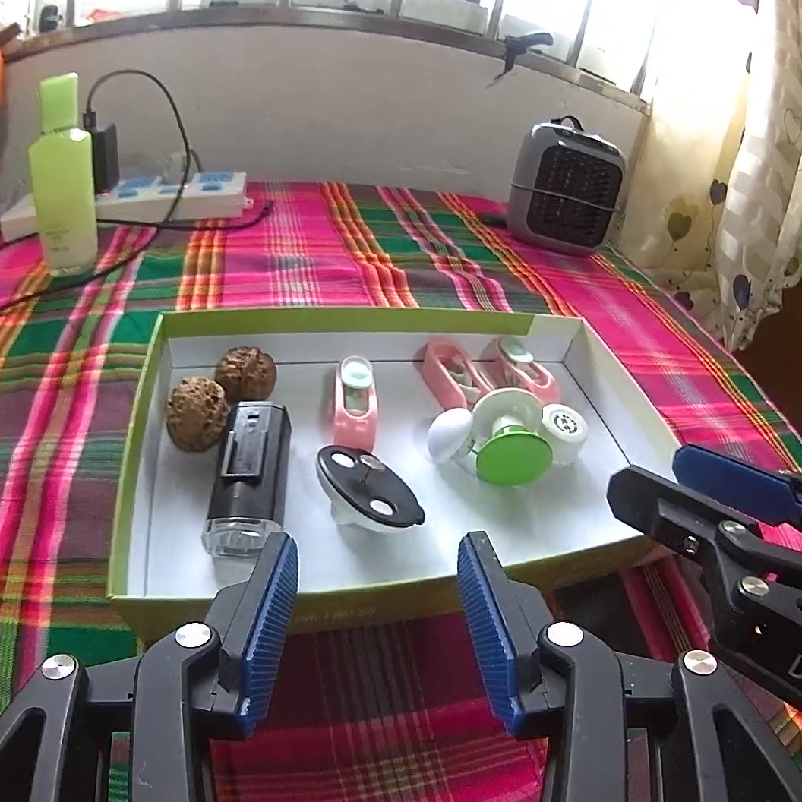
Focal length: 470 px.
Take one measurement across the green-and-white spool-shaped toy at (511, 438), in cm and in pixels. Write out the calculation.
Real size ≈ 4.4 cm
Edge pixels: (507, 388), (516, 484)
Apparent size = √((516 − 507)² + (484 − 388)²) = 96 px
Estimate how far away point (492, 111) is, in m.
0.533
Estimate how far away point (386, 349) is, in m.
0.251
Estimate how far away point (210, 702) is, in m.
0.066
